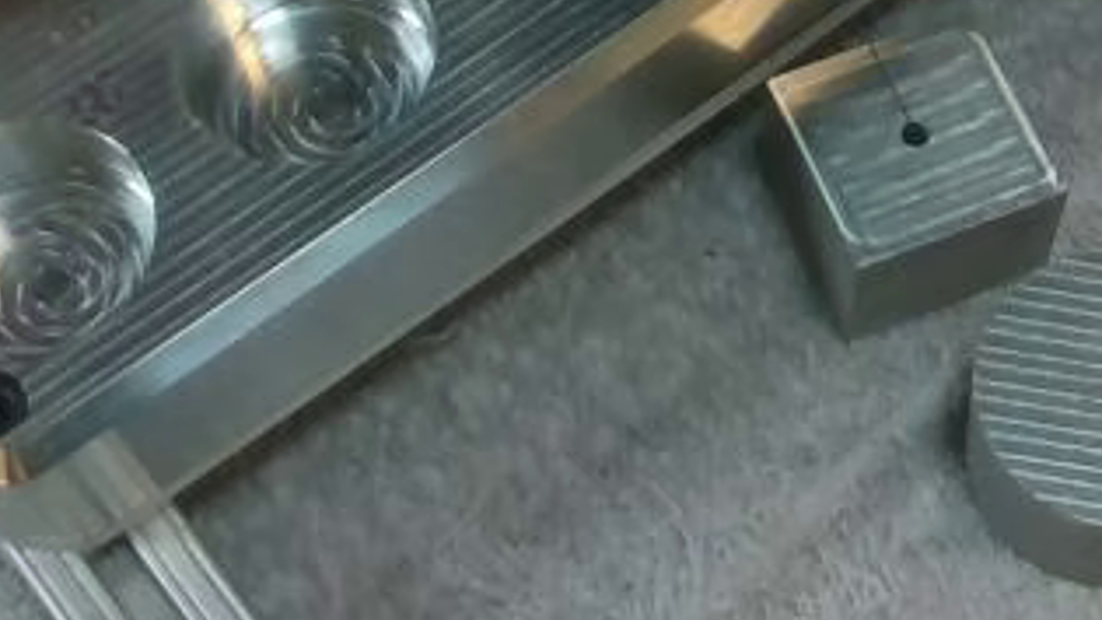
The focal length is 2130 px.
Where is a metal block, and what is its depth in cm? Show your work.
Location: (921, 187)
Edges: (860, 51), (967, 294)
Size in the image = √((967 − 860)² + (294 − 51)²) = 266 px
True size ≈ 4.6 cm
Distance = focal length × true size ÷ size in the image = 2130 × 4.6 ÷ 266 = 36.8 cm
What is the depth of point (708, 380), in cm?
37.4
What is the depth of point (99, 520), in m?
0.331
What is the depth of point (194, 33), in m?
0.338
